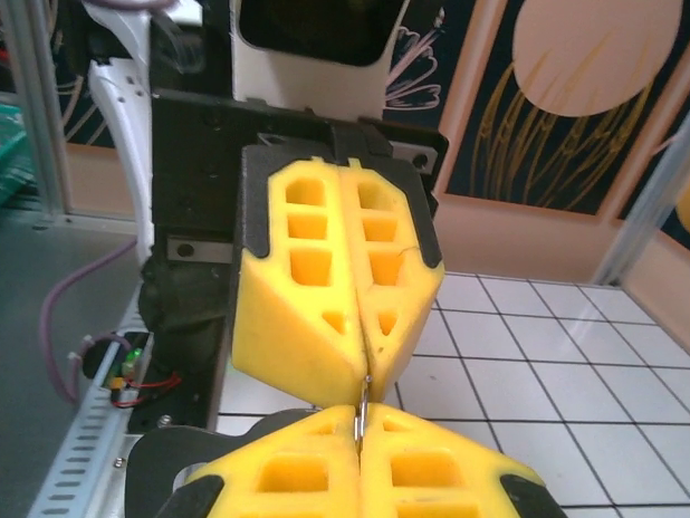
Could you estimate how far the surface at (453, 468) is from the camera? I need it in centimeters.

6.9

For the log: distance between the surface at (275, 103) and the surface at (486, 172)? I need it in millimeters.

666

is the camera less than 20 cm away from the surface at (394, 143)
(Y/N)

Y.

